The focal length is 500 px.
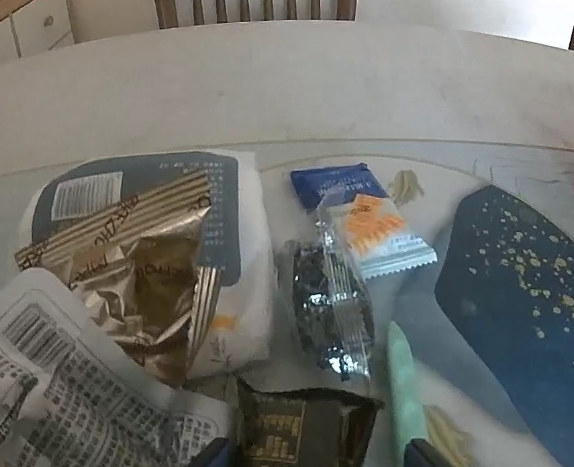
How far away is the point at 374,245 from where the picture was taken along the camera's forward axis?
9.22 inches

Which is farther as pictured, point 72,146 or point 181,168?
point 72,146

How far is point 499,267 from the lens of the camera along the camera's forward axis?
0.241 m

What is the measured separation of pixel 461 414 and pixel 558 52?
1.766 ft

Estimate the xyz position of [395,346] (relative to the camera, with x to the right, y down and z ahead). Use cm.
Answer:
(4.4, 4.5, 19.5)

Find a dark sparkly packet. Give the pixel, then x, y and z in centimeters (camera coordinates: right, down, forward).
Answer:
(331, 304), at (1.6, 2.6, 17.9)

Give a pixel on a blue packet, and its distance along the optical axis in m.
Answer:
[334,183], 0.274 m

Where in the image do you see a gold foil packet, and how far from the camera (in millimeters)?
(146, 277), 162 millimeters

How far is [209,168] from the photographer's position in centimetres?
20.9

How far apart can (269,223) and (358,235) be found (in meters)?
0.054

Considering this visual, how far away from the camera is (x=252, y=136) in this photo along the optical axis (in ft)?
1.135

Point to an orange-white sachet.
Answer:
(381,230)

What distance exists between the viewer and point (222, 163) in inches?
8.36

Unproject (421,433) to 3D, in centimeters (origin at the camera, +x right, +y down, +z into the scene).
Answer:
(4.9, 7.1, 16.6)

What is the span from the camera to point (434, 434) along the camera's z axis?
0.172 meters

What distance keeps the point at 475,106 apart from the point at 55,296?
1.156ft

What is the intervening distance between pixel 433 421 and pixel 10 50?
0.973m

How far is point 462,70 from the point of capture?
44.8 cm

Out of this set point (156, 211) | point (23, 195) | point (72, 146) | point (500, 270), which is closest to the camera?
point (156, 211)

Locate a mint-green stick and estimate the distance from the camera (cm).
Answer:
(405, 412), 17.2 cm

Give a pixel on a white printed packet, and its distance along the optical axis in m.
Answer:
(52, 378), 0.134 m

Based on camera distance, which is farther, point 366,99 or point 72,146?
point 366,99

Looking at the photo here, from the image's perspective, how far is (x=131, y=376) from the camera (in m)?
0.146
